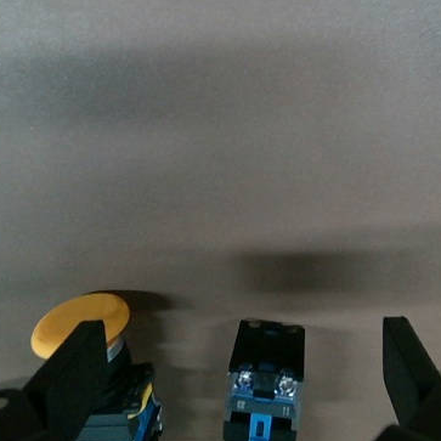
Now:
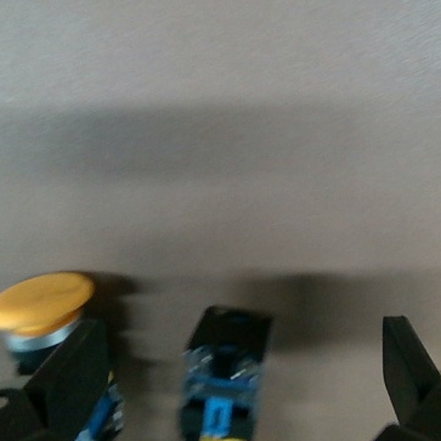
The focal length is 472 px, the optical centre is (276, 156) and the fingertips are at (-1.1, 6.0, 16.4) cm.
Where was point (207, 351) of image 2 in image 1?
[246, 370]
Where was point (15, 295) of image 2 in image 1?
[55, 319]
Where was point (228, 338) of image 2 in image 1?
[265, 355]
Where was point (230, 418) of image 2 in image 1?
[272, 429]
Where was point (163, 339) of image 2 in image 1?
[200, 349]
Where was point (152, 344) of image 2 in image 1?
[189, 354]
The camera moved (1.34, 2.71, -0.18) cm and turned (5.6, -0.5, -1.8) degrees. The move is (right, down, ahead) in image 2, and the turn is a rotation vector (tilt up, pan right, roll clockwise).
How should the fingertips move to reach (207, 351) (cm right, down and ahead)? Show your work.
Same point in image 1: (246, 370)
Lens distortion: small
Corrected for the turn = (246, 370) rotated by (-5.6, 0.5, 1.8) degrees = (241, 427)
Disparity in y = 427 − 351 = 76 px
Pixels from centre = 427 − 156 = 271 px
Depth = (focal length × move down − pixels from centre × move ahead) ÷ disparity = (472 × 2.71 − 271 × (-0.18)) ÷ 76 = (1279.12 − (-48.78)) ÷ 76 = 1327.9 ÷ 76 = 17.5 cm
Right of the camera = (x − centre x) × depth ÷ focal length = (207 − 276) × 17.5 ÷ 472 = -2.6 cm
Down from the camera = (y − centre y) × depth ÷ focal length = (351 − 156) × 17.5 ÷ 472 = 7.2 cm
Offset = (right, down, depth) − fingertips = (-2.6, 7.2, 17.5) − (-1.1, 6.0, 16.4) = (-1.5, 1.2, 1.1) cm
Between the fingers? maybe
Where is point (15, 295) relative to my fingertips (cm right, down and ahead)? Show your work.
Same point in image 1: (55, 319)
Lens distortion: small
Corrected for the turn = (55, 319) rotated by (-5.6, 0.5, 1.8) degrees = (46, 364)
Disparity in y = 364 − 295 = 69 px
Pixels from centre = 364 − 156 = 208 px
Depth = (focal length × move down − pixels from centre × move ahead) ÷ disparity = (472 × 2.71 − 208 × (-0.18)) ÷ 69 = (1279.12 − (-37.44)) ÷ 69 = 1316.56 ÷ 69 = 19.1 cm
Right of the camera ≈ -10.7 cm
Down from the camera ≈ 5.7 cm
Offset = (right, down, depth) − fingertips = (-10.7, 5.7, 19.1) − (-1.1, 6.0, 16.4) = (-9.6, -0.3, 2.7) cm
Between the fingers? no
